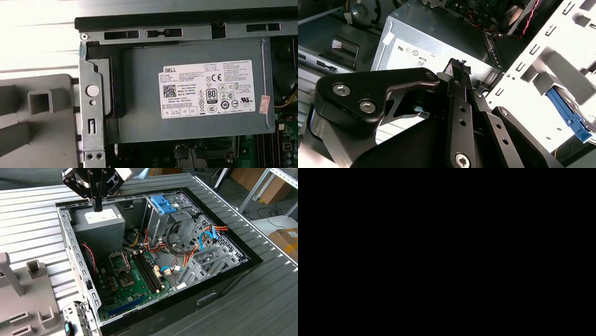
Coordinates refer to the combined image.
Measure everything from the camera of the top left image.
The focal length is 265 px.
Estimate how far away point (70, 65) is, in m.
0.37
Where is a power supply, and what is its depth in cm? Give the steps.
Position in the image: (186, 101)
Edges: (125, 94), (271, 84)
Span in pixels = sqrt((271 - 125)^2 + (94 - 84)^2) = 146 px
Real span ≈ 12.0 cm
Depth = focal length * real span / span in pixels = 265 * 12.0 / 146 = 21.8 cm
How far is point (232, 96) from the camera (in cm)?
21.6
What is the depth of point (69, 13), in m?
0.37
